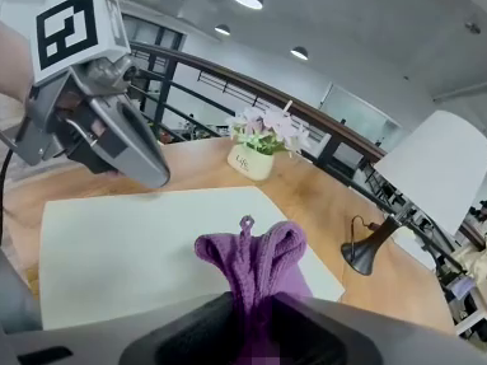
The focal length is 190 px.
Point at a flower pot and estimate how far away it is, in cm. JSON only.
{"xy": [253, 164], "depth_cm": 50.3}
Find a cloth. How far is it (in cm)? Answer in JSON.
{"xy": [258, 266], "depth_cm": 10.7}
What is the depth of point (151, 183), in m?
0.183
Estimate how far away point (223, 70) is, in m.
1.066
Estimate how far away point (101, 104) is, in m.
0.123
